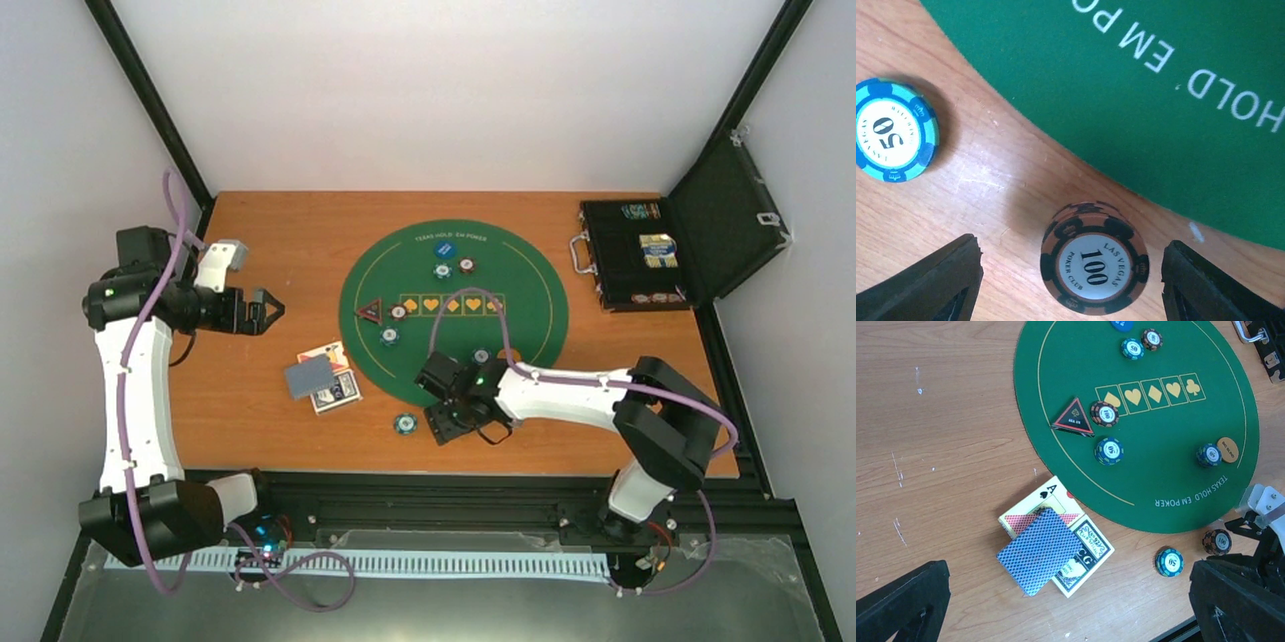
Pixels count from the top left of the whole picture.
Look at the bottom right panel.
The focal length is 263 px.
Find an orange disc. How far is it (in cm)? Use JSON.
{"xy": [1227, 449], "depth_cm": 47.9}
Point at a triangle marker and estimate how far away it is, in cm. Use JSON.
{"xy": [1072, 416], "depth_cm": 38.8}
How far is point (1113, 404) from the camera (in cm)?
42.7
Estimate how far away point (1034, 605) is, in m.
0.328
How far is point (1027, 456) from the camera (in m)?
0.367
